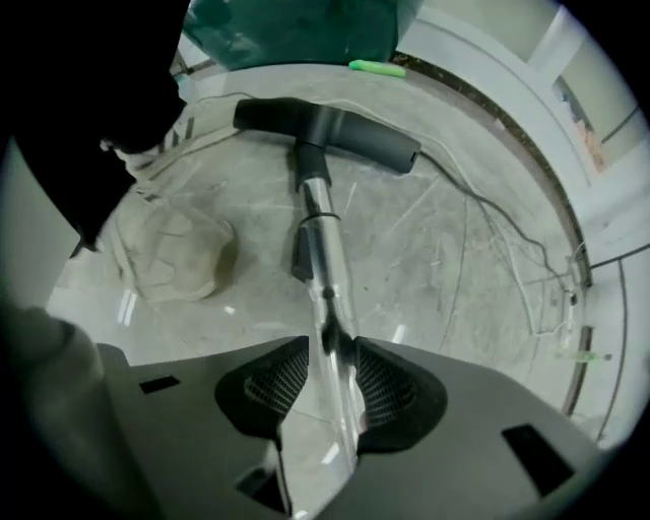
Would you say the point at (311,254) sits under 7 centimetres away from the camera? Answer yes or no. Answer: no
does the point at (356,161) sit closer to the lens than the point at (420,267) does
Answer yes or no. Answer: no
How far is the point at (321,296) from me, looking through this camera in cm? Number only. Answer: 12
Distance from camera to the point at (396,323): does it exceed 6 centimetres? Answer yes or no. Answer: yes
